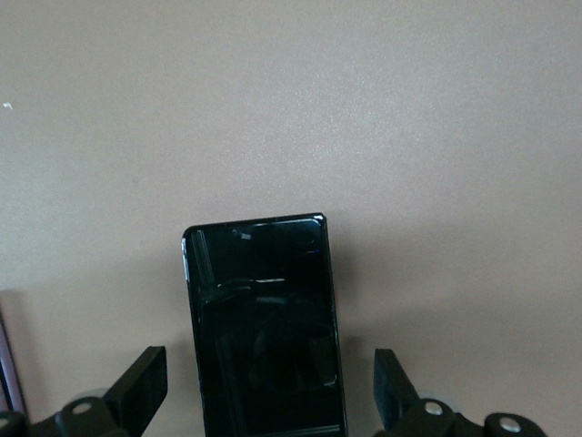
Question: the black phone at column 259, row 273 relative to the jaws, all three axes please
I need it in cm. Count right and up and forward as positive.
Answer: (-0.6, 3.8, 0.4)

